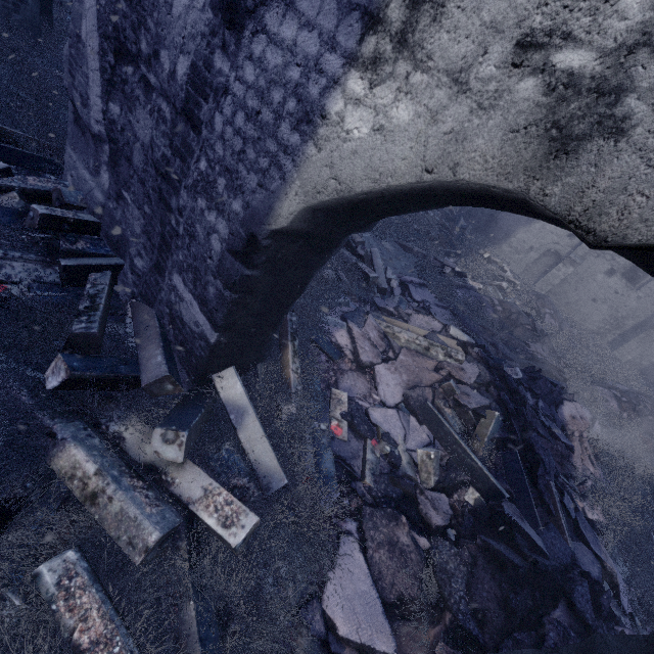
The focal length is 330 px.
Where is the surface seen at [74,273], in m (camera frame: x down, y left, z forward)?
(-0.51, 2.39, 3.09)

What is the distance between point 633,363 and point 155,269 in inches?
792

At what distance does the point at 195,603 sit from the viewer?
6.31ft

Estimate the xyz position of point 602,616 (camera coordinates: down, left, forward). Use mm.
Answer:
(3019, -2870, 3408)

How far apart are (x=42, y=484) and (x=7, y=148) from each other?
3722 mm

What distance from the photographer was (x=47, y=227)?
10.2ft

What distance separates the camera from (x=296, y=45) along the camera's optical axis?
5.17ft

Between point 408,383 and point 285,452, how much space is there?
8.11ft

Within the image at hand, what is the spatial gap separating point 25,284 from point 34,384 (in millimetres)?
1246

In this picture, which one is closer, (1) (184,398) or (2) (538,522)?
(1) (184,398)

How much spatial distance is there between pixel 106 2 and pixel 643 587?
8.50 meters

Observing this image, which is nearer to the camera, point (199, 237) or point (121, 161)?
point (199, 237)

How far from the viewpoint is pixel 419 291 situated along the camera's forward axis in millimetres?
7590

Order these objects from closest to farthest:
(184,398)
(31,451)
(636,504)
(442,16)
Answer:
(442,16)
(31,451)
(184,398)
(636,504)

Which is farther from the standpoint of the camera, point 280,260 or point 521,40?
point 280,260

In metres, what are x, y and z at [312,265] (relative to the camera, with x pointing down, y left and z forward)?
(-0.49, 0.12, 2.58)

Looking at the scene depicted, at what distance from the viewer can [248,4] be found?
1713 mm

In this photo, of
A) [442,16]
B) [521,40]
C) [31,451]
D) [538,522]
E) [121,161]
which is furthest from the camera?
[538,522]

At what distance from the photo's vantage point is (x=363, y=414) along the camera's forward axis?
4062 mm

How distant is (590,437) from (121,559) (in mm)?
8056

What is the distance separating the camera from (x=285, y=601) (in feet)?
7.76

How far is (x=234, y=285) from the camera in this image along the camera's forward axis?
2.20 m

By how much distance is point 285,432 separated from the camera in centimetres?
331
